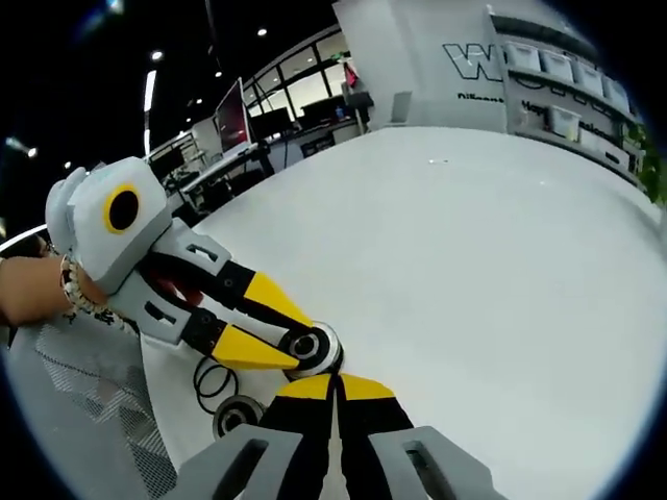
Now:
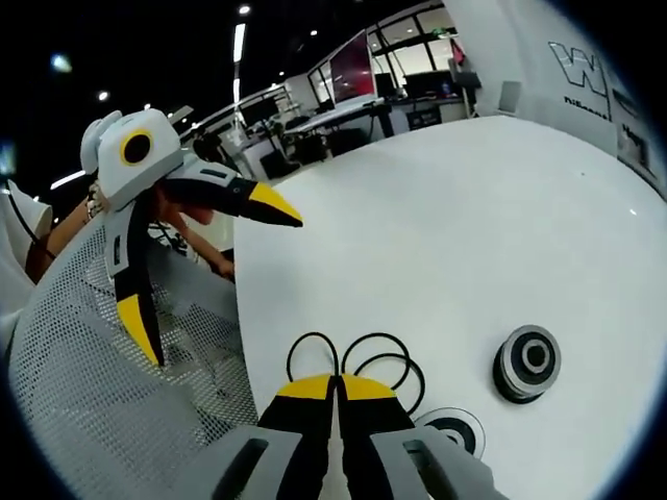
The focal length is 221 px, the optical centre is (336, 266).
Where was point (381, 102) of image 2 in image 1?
[255, 148]
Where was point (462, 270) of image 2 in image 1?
hidden
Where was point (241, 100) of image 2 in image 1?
[151, 152]
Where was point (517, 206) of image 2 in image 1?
[347, 218]
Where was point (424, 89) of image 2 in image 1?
[319, 117]
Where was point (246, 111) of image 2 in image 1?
[155, 164]
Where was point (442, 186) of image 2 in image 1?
[284, 220]
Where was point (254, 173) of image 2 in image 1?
hidden
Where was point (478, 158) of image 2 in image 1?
[331, 182]
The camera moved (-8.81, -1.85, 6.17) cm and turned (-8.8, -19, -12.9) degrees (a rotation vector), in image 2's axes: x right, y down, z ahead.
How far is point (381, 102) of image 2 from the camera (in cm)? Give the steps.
Match in image 1: (255, 148)
Lens distortion: too large to triangulate
Depth by eye ≈ 46.9 cm
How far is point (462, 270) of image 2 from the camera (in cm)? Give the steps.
Match in image 1: hidden, so can't triangulate
Depth by eye ≈ 15.4 cm
